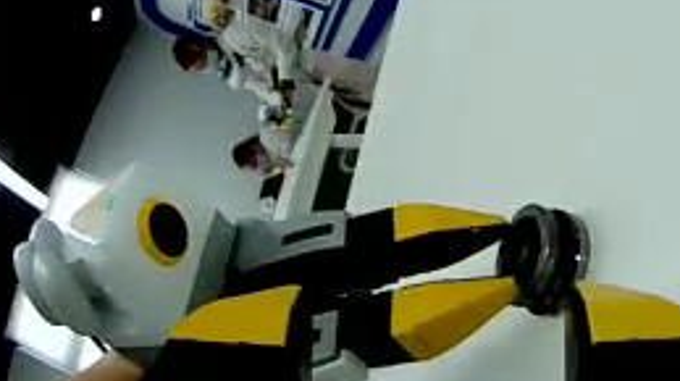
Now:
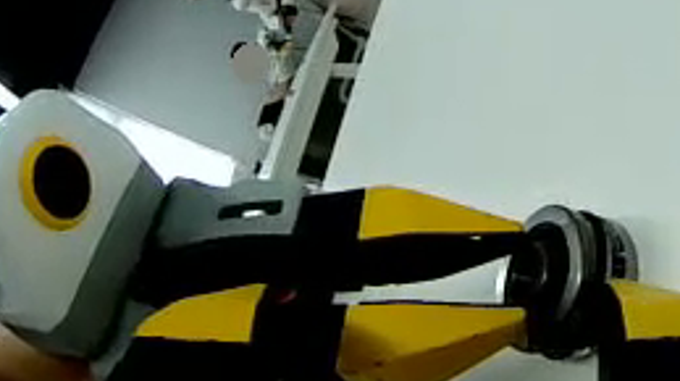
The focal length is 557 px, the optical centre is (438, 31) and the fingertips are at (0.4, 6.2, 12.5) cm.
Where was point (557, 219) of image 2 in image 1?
[534, 214]
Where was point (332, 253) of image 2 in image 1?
[371, 256]
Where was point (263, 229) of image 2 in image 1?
[321, 246]
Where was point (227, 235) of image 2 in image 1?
[291, 255]
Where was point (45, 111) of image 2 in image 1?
[145, 178]
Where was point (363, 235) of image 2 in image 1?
[398, 237]
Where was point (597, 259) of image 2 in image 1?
[564, 242]
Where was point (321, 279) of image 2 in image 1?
[366, 279]
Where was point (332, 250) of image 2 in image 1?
[371, 253]
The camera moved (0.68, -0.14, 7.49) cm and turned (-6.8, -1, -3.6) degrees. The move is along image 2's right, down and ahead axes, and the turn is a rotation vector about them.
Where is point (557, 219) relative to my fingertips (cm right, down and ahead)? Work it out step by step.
Same point in image 1: (534, 214)
Lens distortion: small
Corrected for the turn = (534, 214) rotated by (6.8, 1, 3.6) degrees = (532, 149)
Shift in y = 149 - 219 = -70 px
Pixels from centre = 149 - 31 = 118 px
Depth = (focal length * move down - pixels from centre * move ahead) / shift = (557 * (-0.14) - 118 * 7.49) / (-70) = (-77.98 - 883.82) / (-70) = -961.8 / (-70) = 13.7 cm
Right of the camera: about 3.1 cm
Down from the camera: about 4.9 cm
Offset = (right, down, depth) - fingertips = (3.1, 4.9, 13.7) - (0.4, 6.2, 12.5) = (2.7, -1.3, 1.2) cm
If I closed now, would that point be between the fingertips? maybe
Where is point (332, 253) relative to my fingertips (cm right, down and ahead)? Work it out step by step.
Same point in image 1: (371, 256)
Lens distortion: large, but it mostly cancels out here
Corrected for the turn = (371, 256) rotated by (6.8, 1, 3.6) degrees = (372, 178)
Shift in y = 178 - 253 = -75 px
Pixels from centre = 178 - 31 = 147 px
Depth = (focal length * move down - pixels from centre * move ahead) / shift = (557 * (-0.14) - 147 * 7.49) / (-75) = (-77.98 - 1101.03) / (-75) = -1179.01 / (-75) = 15.7 cm
Right of the camera: about -3.2 cm
Down from the camera: about 6.7 cm
Offset = (right, down, depth) - fingertips = (-3.2, 6.7, 15.7) - (0.4, 6.2, 12.5) = (-3.6, 0.5, 3.2) cm
If I closed now, would that point be between the fingertips? no
